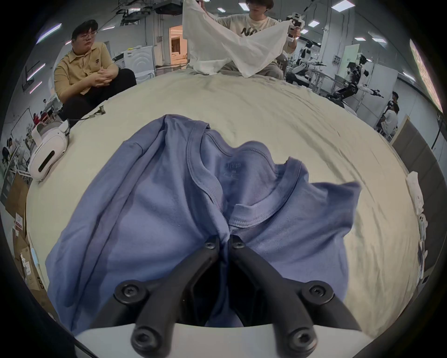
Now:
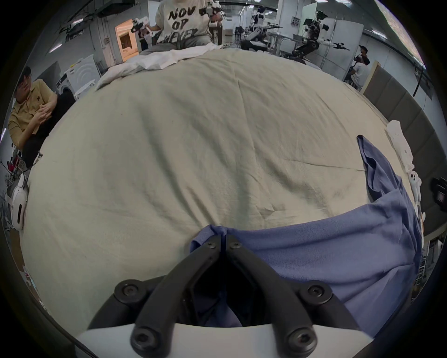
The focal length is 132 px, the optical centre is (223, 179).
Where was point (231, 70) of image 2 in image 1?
[326, 118]
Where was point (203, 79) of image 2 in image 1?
[318, 122]
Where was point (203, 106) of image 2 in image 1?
[335, 147]
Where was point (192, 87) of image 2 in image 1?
[318, 127]
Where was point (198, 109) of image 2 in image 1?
[334, 149]
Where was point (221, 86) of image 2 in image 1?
[332, 133]
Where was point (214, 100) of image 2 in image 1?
[337, 145]
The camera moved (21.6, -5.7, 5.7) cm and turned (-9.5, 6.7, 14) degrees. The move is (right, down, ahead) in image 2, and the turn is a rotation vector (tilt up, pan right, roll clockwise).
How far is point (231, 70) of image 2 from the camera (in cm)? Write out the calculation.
Match in image 1: (326, 118)
Lens distortion: too large to triangulate
Depth ~ 25.0 cm
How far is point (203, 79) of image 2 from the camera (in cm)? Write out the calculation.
Match in image 1: (318, 122)
Lens distortion: too large to triangulate
Depth ~ 21.2 cm
